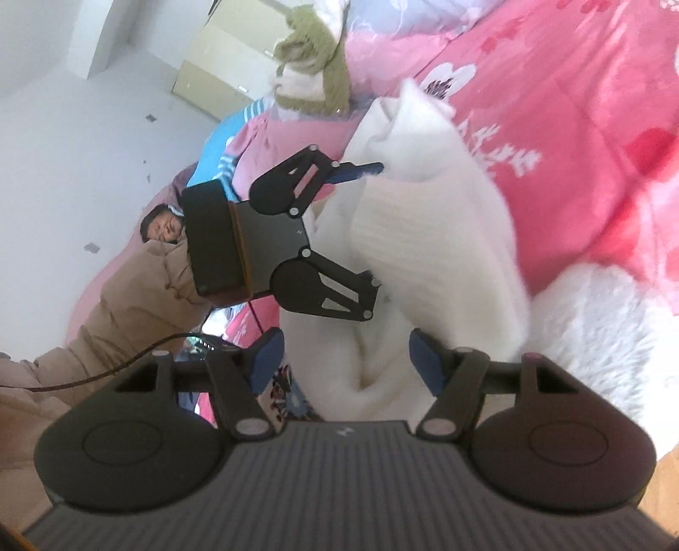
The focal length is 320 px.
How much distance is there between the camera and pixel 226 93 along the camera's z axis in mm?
2233

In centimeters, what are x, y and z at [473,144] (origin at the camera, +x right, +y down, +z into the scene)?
(15.2, -14.5, 33.6)

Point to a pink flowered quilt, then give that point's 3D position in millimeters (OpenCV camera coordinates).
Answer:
[573,140], at (199, -110, 207)

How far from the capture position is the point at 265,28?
70.52 inches

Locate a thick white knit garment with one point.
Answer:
(429,237)

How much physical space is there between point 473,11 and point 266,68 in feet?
6.919

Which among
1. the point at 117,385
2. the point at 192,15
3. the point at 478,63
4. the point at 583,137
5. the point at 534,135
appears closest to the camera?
the point at 117,385

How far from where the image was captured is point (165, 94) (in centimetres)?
222.0

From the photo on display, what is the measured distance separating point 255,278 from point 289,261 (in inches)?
1.23

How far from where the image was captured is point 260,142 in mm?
845

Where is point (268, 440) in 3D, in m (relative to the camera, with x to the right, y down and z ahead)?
(-0.015, 0.033, 0.053)

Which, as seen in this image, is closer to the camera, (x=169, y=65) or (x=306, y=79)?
(x=306, y=79)

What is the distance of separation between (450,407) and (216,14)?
2746 millimetres

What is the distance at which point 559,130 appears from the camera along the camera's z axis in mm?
225

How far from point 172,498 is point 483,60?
612mm

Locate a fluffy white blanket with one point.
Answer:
[603, 322]

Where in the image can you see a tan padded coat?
[127,305]

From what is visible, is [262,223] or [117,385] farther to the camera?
[262,223]

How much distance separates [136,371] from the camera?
0.073m

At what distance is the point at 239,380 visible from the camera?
7.5 cm

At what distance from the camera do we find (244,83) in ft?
7.081
